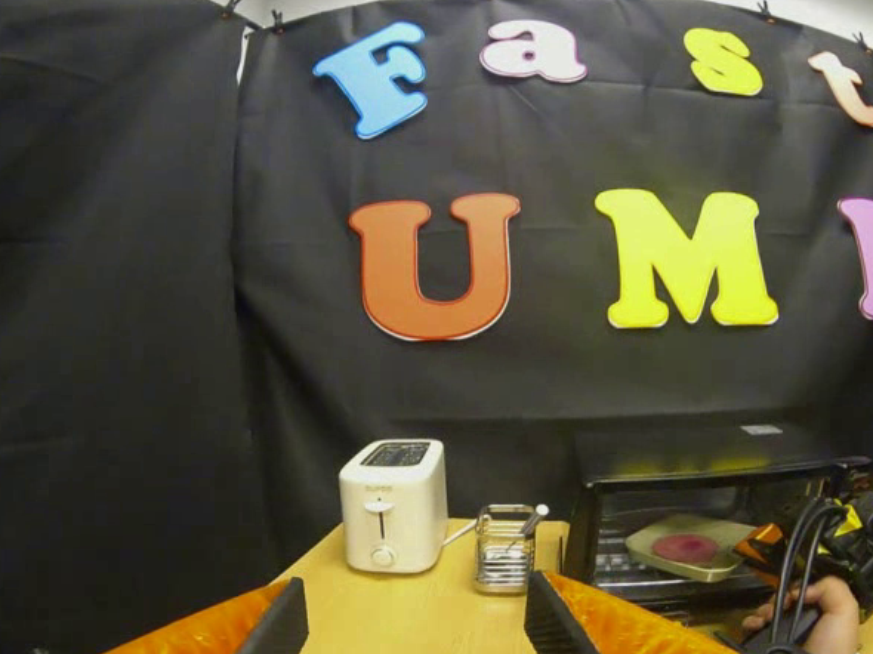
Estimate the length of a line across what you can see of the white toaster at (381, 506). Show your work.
True size: about 12.4 cm
Edge pixels: (342, 506), (446, 506)
Size in pixels = 446 - 342 = 104 px
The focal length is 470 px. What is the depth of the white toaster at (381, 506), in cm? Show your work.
Distance from the camera = focal length * true size / size in pixels = 470 * 12.4 / 104 = 56.0 cm
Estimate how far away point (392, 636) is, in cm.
41.3
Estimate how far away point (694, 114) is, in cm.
70.3
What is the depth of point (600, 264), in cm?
74.5
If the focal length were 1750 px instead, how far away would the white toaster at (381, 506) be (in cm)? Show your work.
Distance from the camera = focal length * true size / size in pixels = 1750 * 12.4 / 104 = 208.7 cm
